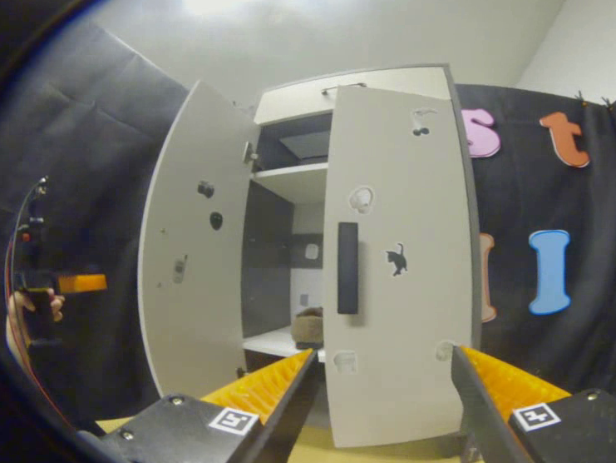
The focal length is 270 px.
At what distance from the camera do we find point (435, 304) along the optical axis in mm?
380

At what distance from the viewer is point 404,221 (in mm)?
409

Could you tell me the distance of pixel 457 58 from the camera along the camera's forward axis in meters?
1.402

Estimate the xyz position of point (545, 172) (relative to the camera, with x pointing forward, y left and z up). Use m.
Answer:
(0.606, -0.771, 0.244)

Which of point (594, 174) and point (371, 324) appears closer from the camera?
point (371, 324)

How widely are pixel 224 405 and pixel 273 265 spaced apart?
2.221 feet

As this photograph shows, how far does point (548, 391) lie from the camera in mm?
54

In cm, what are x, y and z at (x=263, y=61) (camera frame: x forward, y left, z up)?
(164.2, 44.9, 144.2)

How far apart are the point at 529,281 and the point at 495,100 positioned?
776mm

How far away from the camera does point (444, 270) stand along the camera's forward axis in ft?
1.283

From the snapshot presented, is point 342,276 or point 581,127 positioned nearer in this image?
point 342,276

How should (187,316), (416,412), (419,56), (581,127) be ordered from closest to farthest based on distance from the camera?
(416,412) → (187,316) → (581,127) → (419,56)

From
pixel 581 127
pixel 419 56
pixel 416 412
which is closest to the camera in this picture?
pixel 416 412

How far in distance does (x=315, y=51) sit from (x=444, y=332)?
81.42 inches

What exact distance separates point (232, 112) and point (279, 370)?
23.93 inches

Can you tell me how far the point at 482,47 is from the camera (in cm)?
119.6

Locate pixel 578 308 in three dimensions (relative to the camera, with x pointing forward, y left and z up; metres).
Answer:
(0.495, -0.857, -0.293)

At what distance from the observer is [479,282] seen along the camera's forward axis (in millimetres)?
380

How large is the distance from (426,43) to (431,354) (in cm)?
210.4

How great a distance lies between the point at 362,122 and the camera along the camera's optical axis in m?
0.428

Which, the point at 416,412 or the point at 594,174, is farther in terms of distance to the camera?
the point at 594,174

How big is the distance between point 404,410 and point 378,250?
1.069 ft

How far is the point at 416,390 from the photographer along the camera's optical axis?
34.7cm
